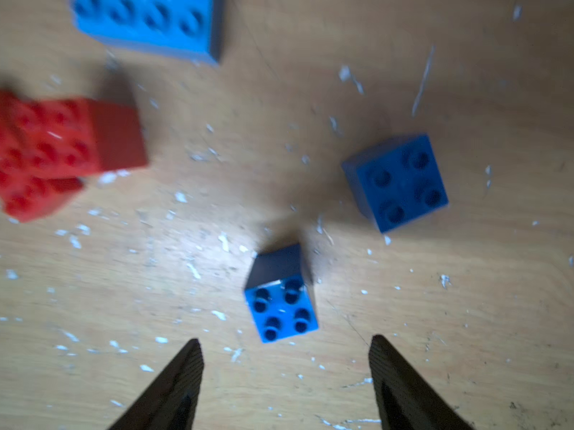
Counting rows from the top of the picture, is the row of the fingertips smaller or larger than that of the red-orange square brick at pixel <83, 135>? Larger.
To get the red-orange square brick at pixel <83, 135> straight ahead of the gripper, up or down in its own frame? Up.
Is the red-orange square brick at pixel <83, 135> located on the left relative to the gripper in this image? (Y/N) Y.
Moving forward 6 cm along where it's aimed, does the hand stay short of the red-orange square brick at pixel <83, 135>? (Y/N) N.
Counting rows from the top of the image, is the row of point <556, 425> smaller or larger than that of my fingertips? Larger.
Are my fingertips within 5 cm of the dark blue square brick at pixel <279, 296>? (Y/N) Y.
